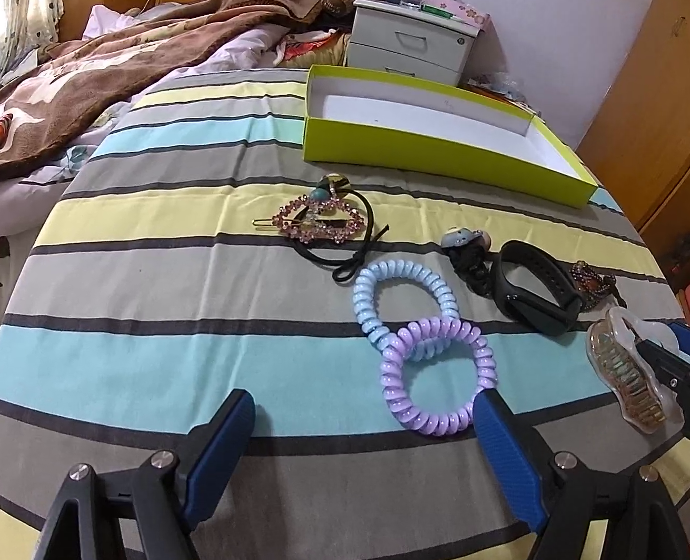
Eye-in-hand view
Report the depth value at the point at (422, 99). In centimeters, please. 31.4
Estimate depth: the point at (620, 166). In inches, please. 28.6
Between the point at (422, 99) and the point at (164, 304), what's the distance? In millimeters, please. 325
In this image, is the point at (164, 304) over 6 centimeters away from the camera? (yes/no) Yes
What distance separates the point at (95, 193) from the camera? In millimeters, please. 177
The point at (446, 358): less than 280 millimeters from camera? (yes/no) Yes
